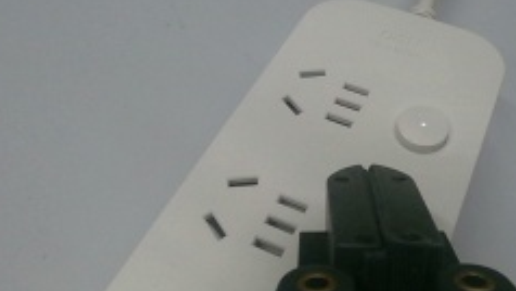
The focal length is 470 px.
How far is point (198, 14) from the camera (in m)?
0.20
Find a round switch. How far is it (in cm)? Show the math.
Pixel: (421, 127)
Edges: (395, 130), (449, 130)
Size in the image = 449 - 395 = 54 px
Physical size ~ 1.5 cm
Distance from the camera = focal length * physical size / size in the image = 470 * 1.5 / 54 = 13.1 cm
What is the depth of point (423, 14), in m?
0.17
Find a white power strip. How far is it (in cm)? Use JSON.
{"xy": [373, 94], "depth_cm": 13.6}
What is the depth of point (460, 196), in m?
0.12
